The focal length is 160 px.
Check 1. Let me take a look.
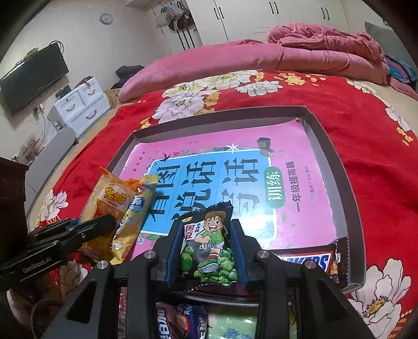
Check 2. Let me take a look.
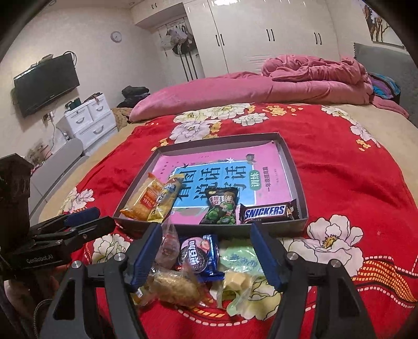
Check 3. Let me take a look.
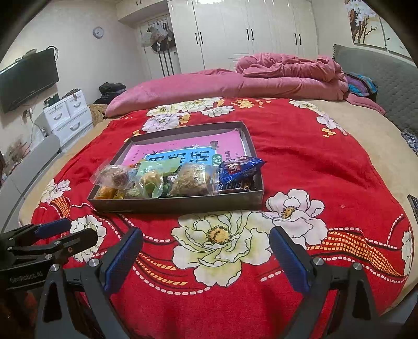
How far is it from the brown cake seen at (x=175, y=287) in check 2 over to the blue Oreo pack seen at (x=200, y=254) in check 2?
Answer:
0.052 metres.
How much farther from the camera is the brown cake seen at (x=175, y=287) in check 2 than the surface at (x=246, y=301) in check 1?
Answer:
0.062 metres.
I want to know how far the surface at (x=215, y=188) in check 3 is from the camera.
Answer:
0.216 metres.
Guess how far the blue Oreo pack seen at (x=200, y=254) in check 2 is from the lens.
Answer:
0.179 metres.
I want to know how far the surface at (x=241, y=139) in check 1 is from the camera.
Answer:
0.214 metres.
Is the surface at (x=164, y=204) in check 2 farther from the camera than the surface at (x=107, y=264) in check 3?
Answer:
Yes.
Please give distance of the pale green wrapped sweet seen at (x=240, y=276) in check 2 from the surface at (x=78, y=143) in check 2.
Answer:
1.546 metres.
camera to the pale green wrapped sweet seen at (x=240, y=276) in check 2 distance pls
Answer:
0.146 metres.
